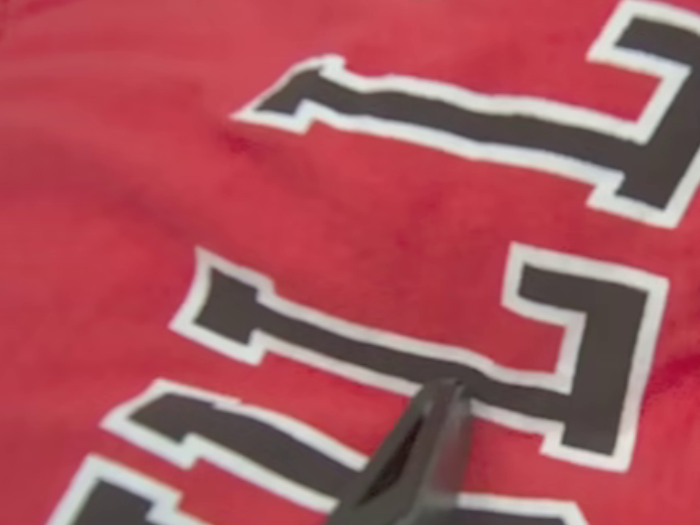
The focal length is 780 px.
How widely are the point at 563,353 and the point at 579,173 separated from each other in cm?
2.3

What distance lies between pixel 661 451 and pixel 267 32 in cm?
9.2

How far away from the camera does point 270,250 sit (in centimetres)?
11.2

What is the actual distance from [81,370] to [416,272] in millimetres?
44

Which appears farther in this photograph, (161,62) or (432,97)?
(161,62)

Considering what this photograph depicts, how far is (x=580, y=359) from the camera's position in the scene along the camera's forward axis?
9.4cm

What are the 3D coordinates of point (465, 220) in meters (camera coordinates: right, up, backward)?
(0.014, 0.005, -0.100)

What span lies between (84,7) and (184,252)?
2.35 inches

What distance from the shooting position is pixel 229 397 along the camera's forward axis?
10.7 cm

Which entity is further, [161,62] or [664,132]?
[161,62]

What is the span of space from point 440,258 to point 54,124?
0.07m

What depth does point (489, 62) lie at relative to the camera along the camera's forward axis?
10.5cm

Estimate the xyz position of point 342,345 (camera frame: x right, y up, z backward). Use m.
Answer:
(-0.001, -0.011, -0.107)

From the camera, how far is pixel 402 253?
0.341 ft

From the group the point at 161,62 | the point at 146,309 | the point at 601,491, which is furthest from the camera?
the point at 161,62

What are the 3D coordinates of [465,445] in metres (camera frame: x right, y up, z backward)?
(0.013, -0.022, -0.095)

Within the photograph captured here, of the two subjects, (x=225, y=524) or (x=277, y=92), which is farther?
(x=277, y=92)

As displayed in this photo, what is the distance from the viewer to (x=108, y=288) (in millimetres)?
119

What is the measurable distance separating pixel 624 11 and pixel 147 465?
0.266 feet

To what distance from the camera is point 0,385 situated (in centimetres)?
11.3

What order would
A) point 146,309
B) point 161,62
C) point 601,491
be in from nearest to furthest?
point 601,491, point 146,309, point 161,62

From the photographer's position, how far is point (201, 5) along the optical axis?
15.1 centimetres

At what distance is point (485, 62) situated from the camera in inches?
4.15
